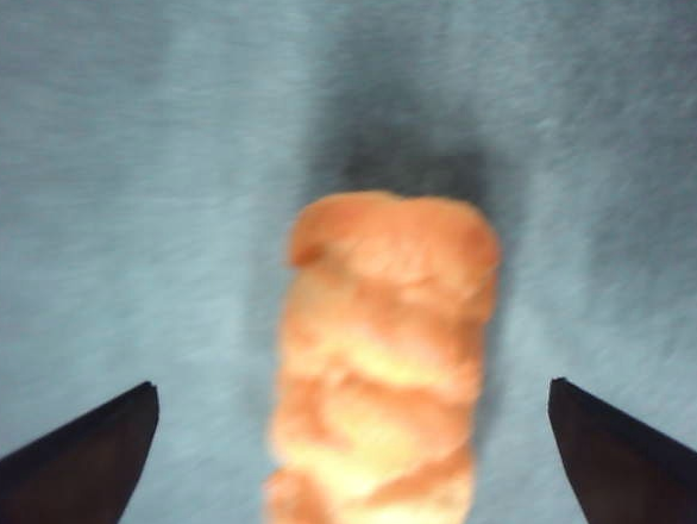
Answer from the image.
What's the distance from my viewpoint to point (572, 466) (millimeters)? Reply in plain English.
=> Point (572, 466) has a depth from the camera of 109 millimeters.
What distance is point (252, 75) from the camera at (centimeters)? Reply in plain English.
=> From the lens, point (252, 75) is about 17.1 centimeters away.
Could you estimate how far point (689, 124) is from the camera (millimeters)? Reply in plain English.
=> From the viewpoint of this photo, point (689, 124) is 143 millimeters away.
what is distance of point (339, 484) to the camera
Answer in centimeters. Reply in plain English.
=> Seen from the camera, point (339, 484) lies at a depth of 13.8 centimeters.
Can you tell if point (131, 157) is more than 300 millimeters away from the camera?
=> no
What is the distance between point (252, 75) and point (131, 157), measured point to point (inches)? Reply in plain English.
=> Going straight from point (252, 75) to point (131, 157) covers 2.1 inches.
